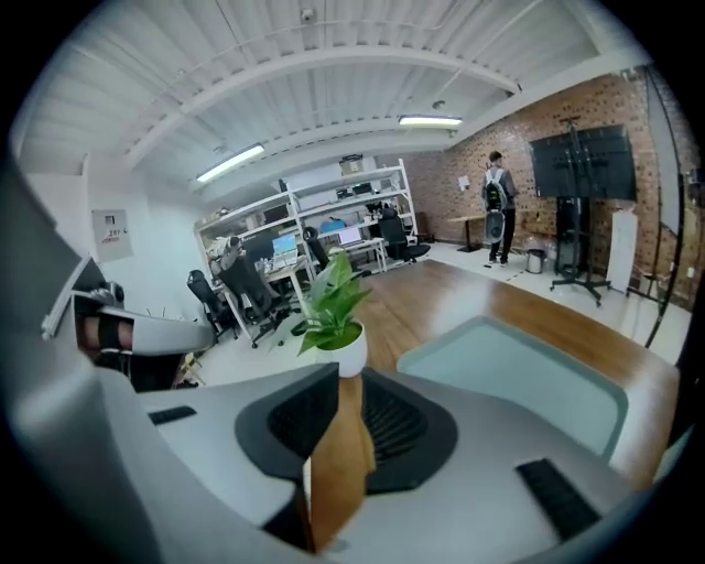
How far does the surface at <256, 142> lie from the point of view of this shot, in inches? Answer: 86.5in.
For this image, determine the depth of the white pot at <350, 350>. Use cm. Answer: 27.7cm.
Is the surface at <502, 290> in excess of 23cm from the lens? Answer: Yes.
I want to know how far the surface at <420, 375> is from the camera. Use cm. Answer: 25.6cm.
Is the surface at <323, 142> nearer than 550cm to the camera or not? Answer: Yes.
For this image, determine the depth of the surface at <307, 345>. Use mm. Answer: 265mm.
